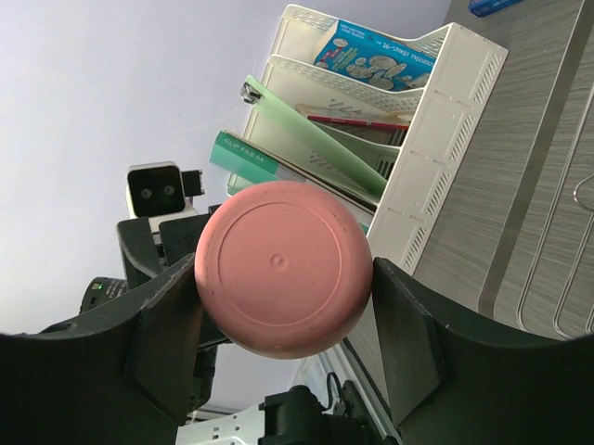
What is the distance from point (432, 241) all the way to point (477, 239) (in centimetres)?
8.4

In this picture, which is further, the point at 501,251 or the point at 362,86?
the point at 362,86

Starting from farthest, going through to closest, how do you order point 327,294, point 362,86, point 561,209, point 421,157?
1. point 362,86
2. point 421,157
3. point 561,209
4. point 327,294

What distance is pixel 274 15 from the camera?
0.629 m

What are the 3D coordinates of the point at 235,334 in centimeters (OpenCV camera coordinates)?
(-2.0, 3.5, 11.2)

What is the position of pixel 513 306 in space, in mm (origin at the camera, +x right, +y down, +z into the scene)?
(209, 82, 350)

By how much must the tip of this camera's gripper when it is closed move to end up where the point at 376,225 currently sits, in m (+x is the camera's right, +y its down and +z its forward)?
(0.107, -0.013, 0.340)

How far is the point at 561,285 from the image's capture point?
1.023 ft

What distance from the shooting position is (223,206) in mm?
122

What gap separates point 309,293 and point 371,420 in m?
0.470

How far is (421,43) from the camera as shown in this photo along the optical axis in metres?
0.534

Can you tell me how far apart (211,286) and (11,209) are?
0.692 metres

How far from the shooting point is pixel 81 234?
651 mm

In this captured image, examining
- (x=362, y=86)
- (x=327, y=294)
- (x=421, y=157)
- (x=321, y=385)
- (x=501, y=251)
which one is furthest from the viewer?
(x=321, y=385)

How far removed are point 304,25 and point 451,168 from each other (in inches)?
13.96

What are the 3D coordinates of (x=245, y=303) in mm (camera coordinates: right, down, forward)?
(-16, 25, 112)

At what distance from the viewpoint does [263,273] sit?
0.114 meters

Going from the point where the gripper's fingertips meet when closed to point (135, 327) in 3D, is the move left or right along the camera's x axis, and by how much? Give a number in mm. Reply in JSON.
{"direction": "left", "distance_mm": 33}

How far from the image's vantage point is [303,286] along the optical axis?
0.373 feet

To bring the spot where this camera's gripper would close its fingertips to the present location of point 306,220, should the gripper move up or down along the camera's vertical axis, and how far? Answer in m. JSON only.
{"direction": "up", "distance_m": 0.019}

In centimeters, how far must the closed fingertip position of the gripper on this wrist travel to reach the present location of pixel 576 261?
28.3

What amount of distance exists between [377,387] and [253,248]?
0.491 m

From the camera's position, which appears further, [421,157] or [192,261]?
[421,157]

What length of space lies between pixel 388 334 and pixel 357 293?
0.017 m

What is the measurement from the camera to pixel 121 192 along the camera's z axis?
2.127ft

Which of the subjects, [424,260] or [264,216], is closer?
[264,216]

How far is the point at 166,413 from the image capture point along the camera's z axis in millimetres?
95
